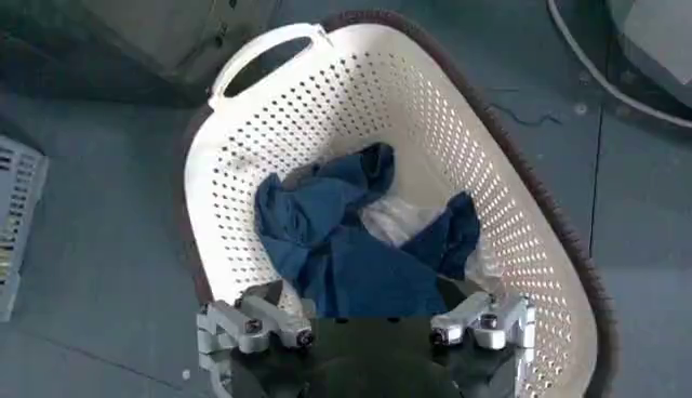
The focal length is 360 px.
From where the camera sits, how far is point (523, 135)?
0.444 metres

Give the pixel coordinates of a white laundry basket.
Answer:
(454, 119)

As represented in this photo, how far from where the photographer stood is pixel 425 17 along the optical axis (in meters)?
0.501

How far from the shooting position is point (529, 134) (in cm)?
44.3

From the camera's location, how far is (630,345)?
38.3 centimetres
